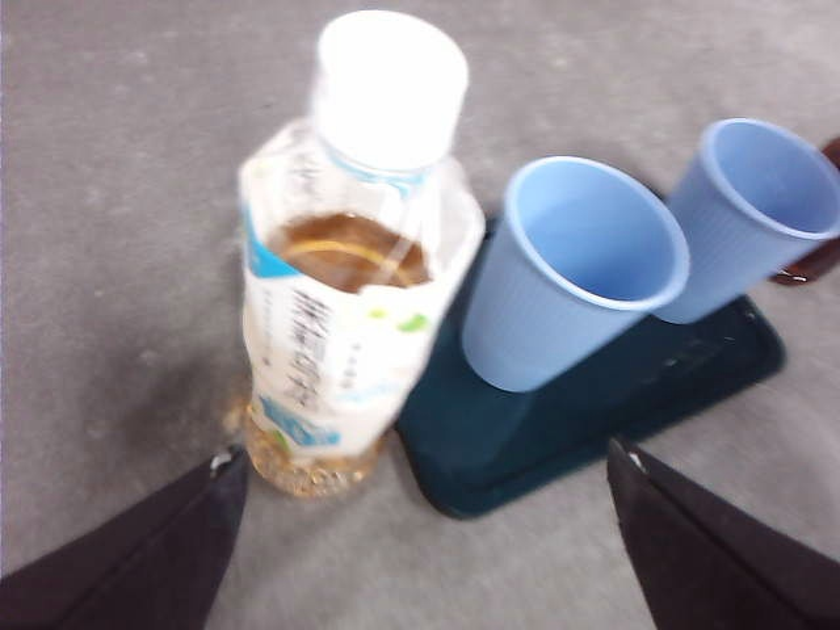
Quick one: lateral offset from the jaws to the white cap? A rough figure will do. Reply in plain English. Answer: Looks like 1 centimetre left.
If we only count the gripper's forward direction, how far is the bottle at (362, 217) from the fingertips? A rough figure will do. Reply in plain English. Answer: Around 4 centimetres forward.
Left or right of the claw is the bottle at (362, 217)? Reply in plain English. Answer: Hmm, left.
What's the image-vertical offset of the white cap from the gripper's line in the wrist camera? A rough figure will do. Reply in plain English. Answer: Estimate: 7 centimetres up.
In the wrist image, what vertical offset does the bottle at (362, 217) have from the end effector's pointing axis? A rough figure will do. Reply in plain English. Answer: Offset is 4 centimetres up.
